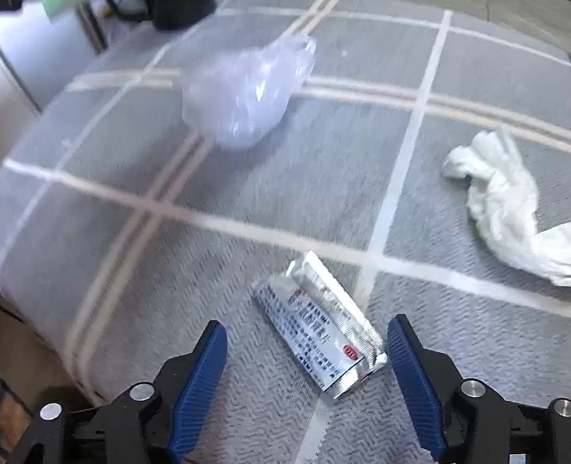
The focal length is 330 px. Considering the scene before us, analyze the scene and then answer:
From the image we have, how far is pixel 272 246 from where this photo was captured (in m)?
0.154

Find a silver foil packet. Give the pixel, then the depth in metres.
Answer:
[322, 323], 0.119 metres

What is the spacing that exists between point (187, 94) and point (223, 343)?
0.438ft

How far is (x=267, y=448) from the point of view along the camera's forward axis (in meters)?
0.110

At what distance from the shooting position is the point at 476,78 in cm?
19.6

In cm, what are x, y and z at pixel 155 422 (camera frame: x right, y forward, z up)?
(-3.2, 6.7, -4.5)

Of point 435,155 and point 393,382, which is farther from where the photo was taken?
point 435,155

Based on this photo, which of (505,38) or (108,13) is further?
(108,13)

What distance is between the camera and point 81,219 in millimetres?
187

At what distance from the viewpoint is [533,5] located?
72.3cm

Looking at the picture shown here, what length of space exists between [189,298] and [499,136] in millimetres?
190

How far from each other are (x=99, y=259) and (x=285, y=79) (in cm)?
14.8

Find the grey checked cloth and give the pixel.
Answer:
(135, 231)

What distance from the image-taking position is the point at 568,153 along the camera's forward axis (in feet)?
0.494

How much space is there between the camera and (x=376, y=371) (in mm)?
118

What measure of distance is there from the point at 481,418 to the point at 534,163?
0.160 meters

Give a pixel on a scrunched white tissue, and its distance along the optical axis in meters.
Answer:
(517, 210), 0.123 meters

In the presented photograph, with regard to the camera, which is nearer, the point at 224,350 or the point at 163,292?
the point at 224,350

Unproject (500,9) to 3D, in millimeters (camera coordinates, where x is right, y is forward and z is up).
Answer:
(644, 695, 699)

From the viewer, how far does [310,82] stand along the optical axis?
0.707 feet

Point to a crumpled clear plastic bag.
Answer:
(246, 93)
